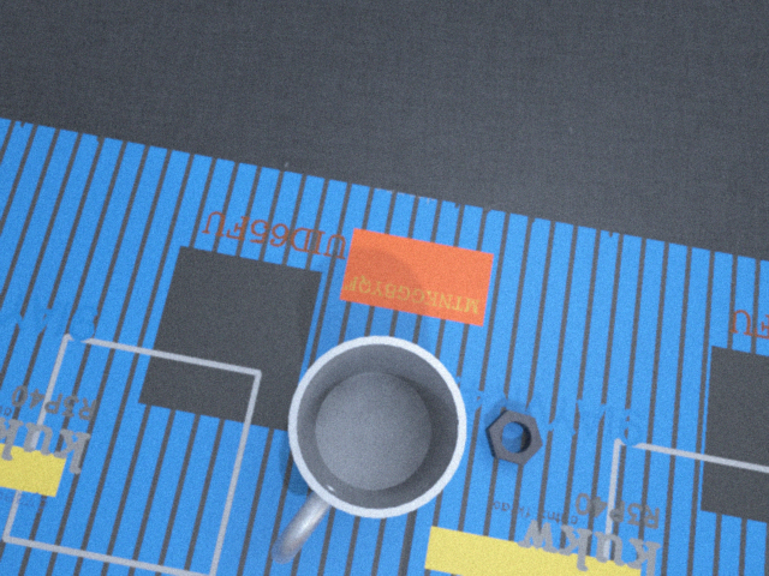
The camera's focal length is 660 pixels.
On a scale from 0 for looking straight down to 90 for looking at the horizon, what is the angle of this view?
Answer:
13 deg
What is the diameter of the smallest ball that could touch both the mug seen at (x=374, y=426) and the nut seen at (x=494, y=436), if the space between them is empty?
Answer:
3 cm
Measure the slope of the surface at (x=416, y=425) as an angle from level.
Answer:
0 deg
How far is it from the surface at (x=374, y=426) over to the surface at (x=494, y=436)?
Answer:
6 cm
